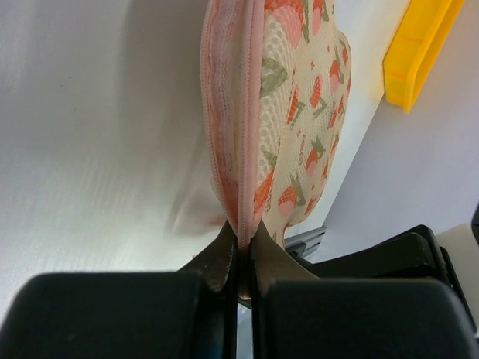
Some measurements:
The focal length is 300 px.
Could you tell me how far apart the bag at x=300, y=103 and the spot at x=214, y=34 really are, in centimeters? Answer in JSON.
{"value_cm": 7.7}
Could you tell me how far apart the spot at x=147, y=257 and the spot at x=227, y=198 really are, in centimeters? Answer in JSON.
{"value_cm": 12.4}
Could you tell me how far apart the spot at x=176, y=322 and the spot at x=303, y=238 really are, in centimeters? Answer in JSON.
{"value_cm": 60.0}
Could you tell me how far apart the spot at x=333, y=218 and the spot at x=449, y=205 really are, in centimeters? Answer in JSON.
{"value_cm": 26.7}
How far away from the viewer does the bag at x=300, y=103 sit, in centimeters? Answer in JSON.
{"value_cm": 17.0}
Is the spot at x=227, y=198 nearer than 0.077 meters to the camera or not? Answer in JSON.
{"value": false}
